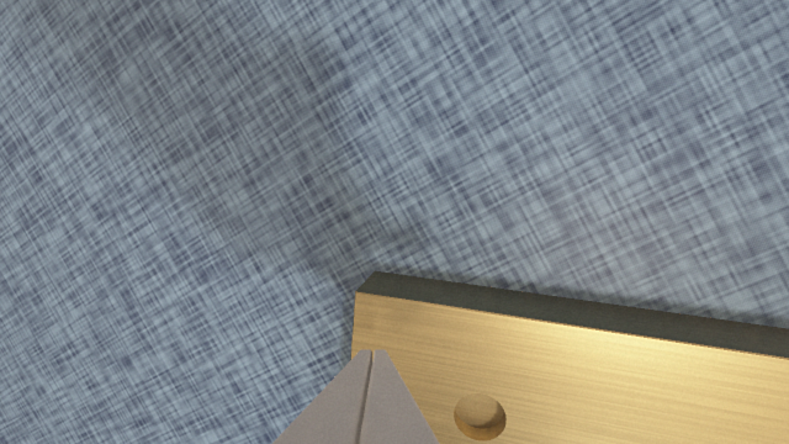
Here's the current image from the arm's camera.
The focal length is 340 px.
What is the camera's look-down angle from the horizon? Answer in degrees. about 76°
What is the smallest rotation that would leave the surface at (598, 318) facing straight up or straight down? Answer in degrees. about 90°
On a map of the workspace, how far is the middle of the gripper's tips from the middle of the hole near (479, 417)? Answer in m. about 0.050 meters
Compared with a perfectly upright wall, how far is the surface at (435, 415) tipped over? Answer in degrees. about 90°
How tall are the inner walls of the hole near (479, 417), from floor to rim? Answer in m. about 0.007 meters
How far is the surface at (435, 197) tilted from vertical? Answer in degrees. about 90°
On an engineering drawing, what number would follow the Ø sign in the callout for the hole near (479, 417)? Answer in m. about 0.021 meters
